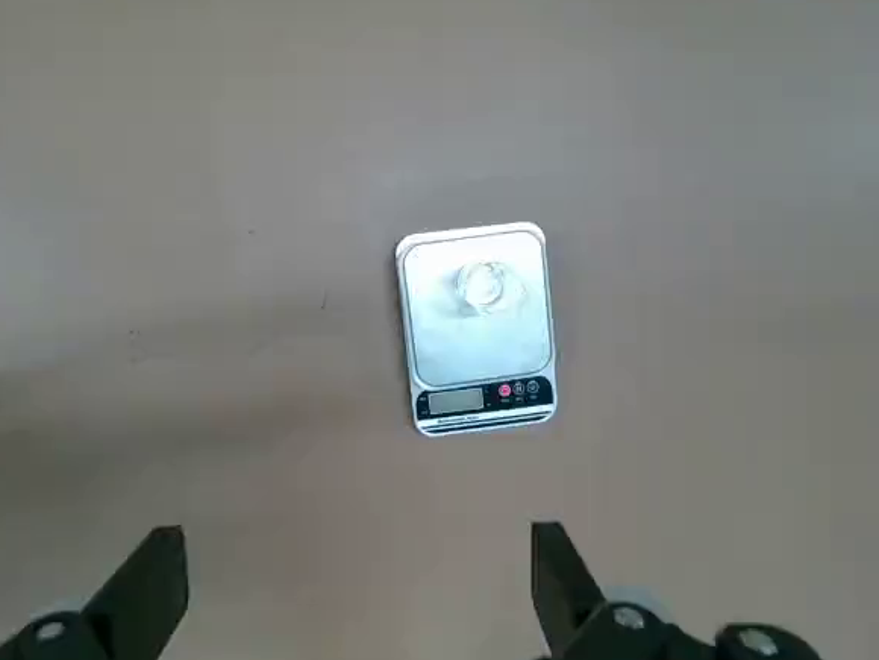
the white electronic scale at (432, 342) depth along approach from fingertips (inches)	16
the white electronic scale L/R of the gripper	right
